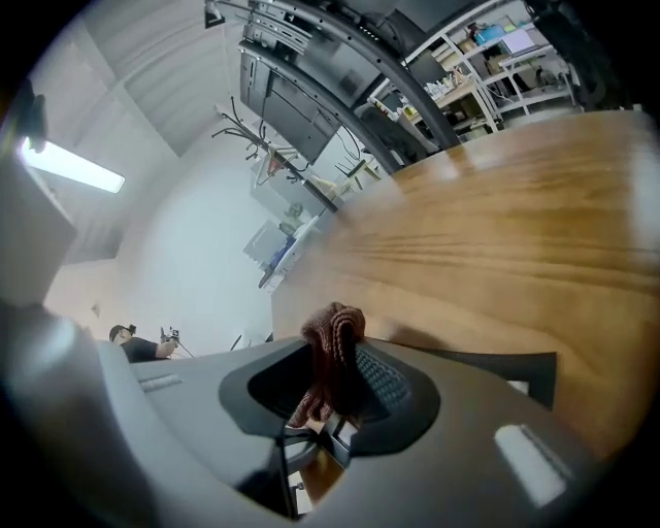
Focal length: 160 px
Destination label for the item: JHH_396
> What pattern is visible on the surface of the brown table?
Streaky wood grain.
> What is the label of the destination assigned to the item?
The destination label is JHH_396.
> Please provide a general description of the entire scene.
A gripper is holding a bunched reddish-brown cloth above or beside a wooden surface, seen through a wide-angle lens. The tilted background shows a white-walled room with a bright ceiling light, a coat-rack-like stand, dark metal framework and cluttered shelves. A person wearing a dark cap is visible at the lower left.
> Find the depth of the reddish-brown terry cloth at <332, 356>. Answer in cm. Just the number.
8.9
